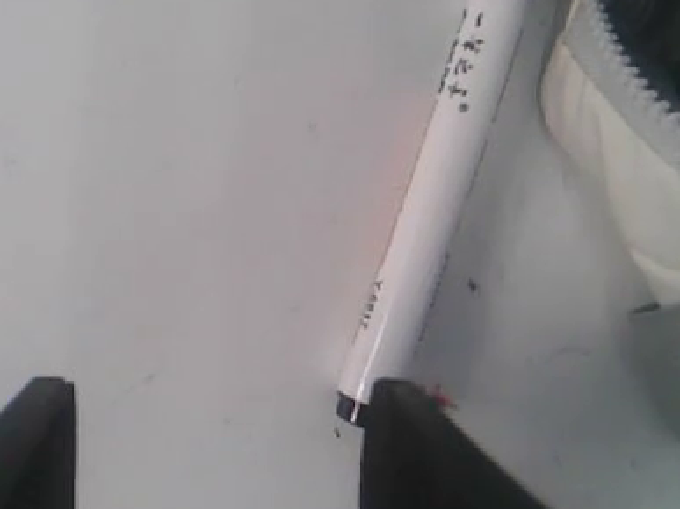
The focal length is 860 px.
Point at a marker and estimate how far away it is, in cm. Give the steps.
Position in the image: (447, 171)
Opposite edges: (429, 123), (485, 141)
Apparent size = sqrt((485 - 429)^2 + (141 - 123)^2) = 59 px
True size ≈ 1.2 cm
Depth = focal length * true size / apparent size = 860 * 1.2 / 59 = 17.5 cm
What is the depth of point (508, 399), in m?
0.205
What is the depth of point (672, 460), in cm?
21.8
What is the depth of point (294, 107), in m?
0.186
